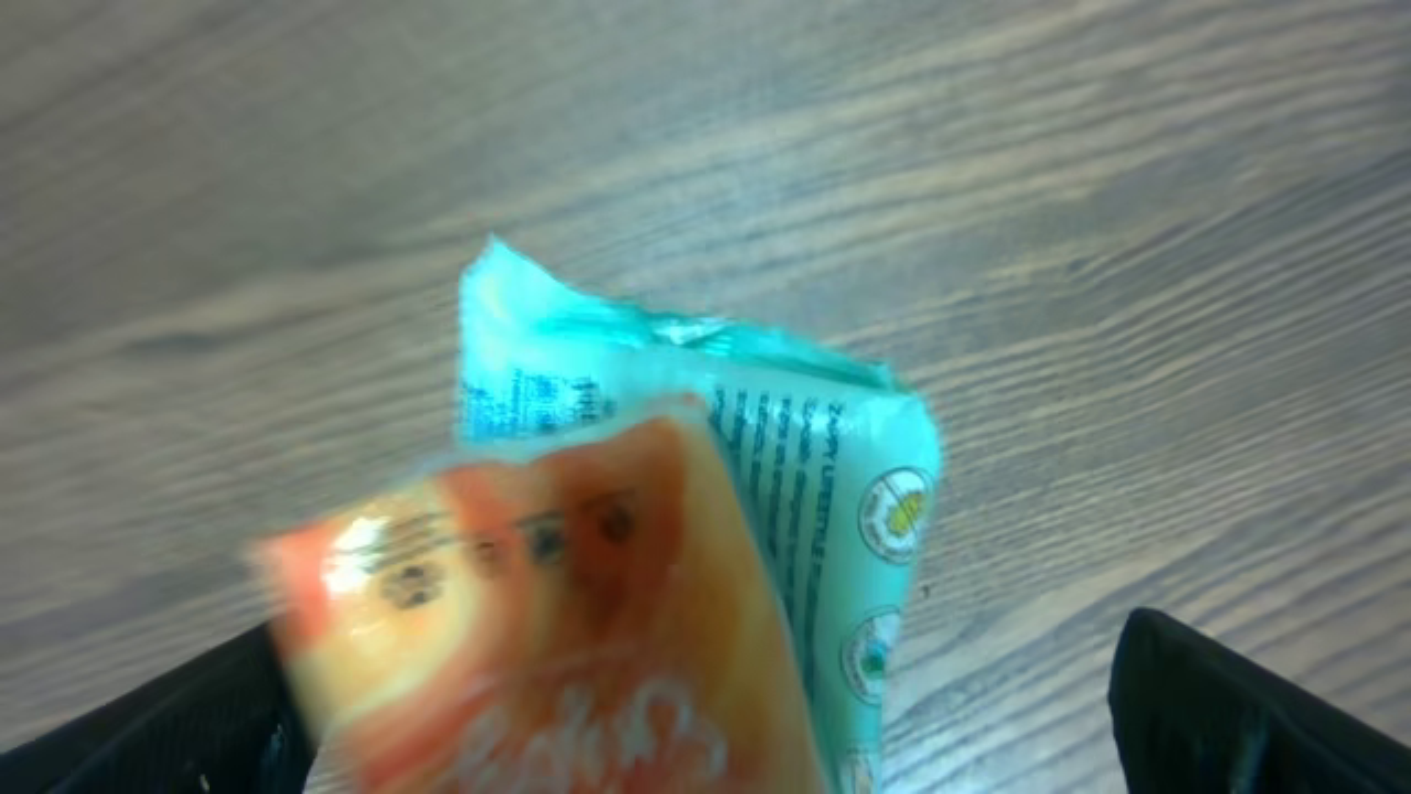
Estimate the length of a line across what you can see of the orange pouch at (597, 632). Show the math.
Physical size ~ 5.5 cm
Edge pixels: (301, 698), (773, 593)
Size in pixels = sqrt((773 - 301)**2 + (698 - 593)**2) = 484 px
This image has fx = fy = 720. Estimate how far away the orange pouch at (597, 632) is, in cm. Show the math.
Depth = focal length * physical size / size in pixels = 720 * 5.5 / 484 = 8.2 cm
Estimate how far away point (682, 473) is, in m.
0.08
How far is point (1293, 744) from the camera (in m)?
0.07
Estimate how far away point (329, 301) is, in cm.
20.8
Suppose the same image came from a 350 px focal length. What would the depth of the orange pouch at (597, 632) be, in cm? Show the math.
Depth = focal length * physical size / size in pixels = 350 * 5.5 / 484 = 4.0 cm
